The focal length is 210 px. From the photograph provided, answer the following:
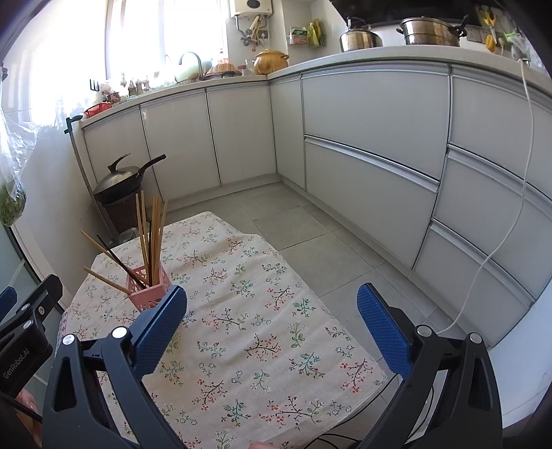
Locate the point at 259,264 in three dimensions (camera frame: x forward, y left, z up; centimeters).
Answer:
(46.5, 2.9, -8.0)

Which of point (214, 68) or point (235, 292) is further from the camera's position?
point (214, 68)

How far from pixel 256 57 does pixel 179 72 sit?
0.599 metres

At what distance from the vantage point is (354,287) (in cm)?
70.1

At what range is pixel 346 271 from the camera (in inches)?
30.31

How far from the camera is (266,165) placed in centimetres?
142.3

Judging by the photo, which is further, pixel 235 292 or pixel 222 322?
pixel 235 292

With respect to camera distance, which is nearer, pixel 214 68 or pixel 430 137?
pixel 430 137

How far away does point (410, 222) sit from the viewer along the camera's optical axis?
0.574 m

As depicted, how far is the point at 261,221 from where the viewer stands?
1123mm

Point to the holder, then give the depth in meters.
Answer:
(148,294), 0.294 meters

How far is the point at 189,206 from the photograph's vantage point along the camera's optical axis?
134.9cm

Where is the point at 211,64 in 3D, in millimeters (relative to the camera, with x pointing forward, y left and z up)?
(1300, 497, 1335)

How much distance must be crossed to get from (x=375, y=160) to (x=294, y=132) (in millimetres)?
582

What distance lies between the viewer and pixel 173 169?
1.169 meters

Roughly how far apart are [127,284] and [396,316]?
0.386 meters

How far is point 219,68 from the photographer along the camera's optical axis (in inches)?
43.64

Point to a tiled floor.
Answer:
(310, 225)

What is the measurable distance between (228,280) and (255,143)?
109.9 cm
